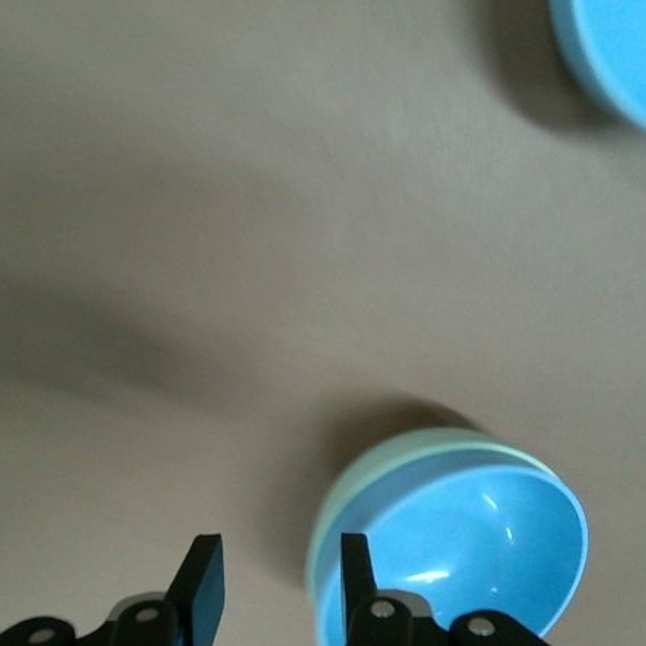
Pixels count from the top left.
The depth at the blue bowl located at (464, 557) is 0.312 m.
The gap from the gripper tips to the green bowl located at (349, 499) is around 0.091 m.
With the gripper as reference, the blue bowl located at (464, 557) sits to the right.
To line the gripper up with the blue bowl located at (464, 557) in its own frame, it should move 0.092 m right and 0.065 m down.
